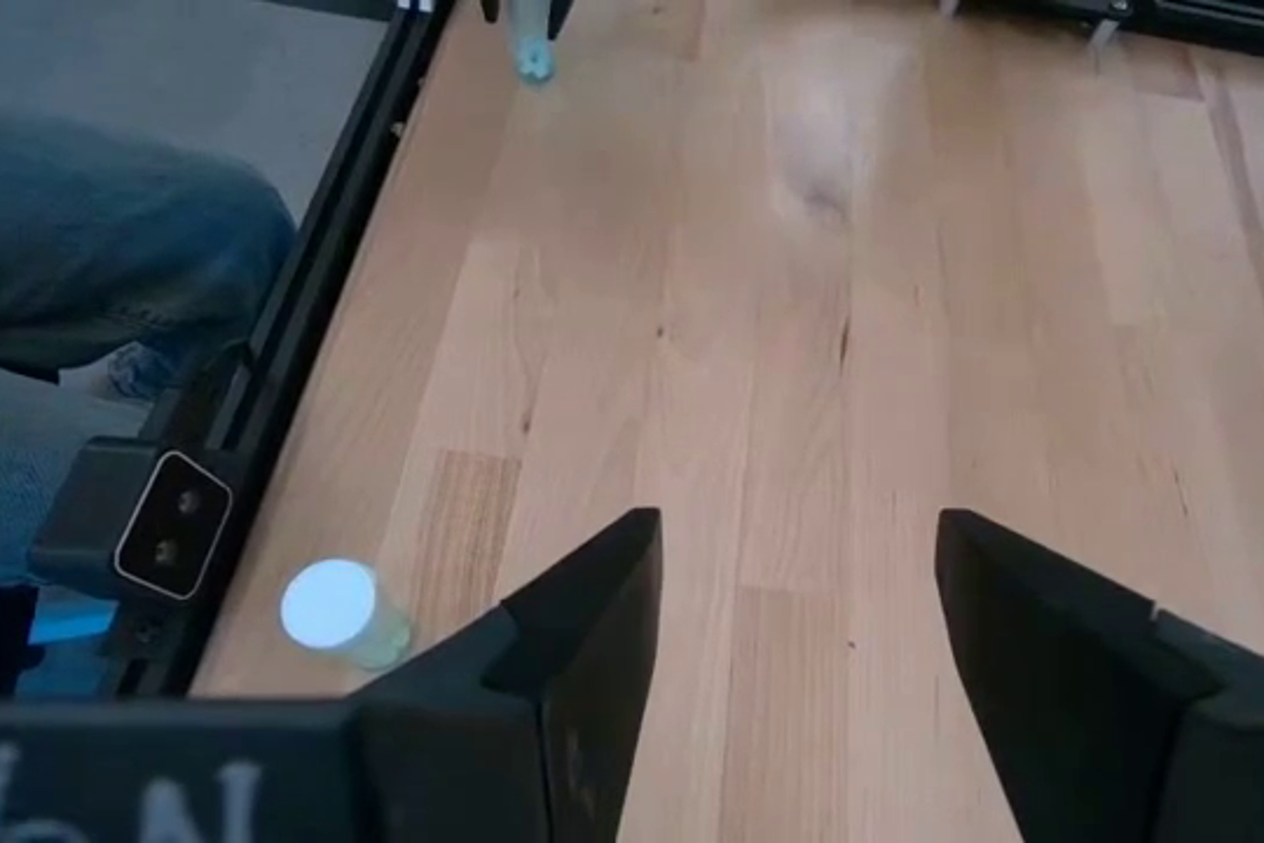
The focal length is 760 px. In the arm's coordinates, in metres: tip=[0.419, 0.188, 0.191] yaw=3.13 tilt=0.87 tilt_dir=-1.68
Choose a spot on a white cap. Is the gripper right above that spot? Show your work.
White cap: pixel (331, 598)
Where the gripper would land: (697, 726)
Error right in the picture ≈ -0.117 m
Error up in the picture ≈ 0.027 m
Picture right, in the arm's axes = (cos(yaw), sin(yaw)) = (cos(3.13), sin(3.13)) = (-1.000, 0.012)
Picture up, in the arm's axes = (-sin(yaw), cos(yaw)) = (-0.012, -1.000)
Move = error right * picture right + error up * picture up = -0.117 * (-1.000, 0.012) + 0.027 * (-0.012, -1.000) = (0.117, -0.028) m
New position = tip + move = (0.419, 0.188) + (0.117, -0.028) = (0.536, 0.160) m
Distance to move = sqrt(0.117^2 + (-0.028)^2) = 0.120 m
Lined up (within 0.02 m)? 0.120 >= 0.02, so no
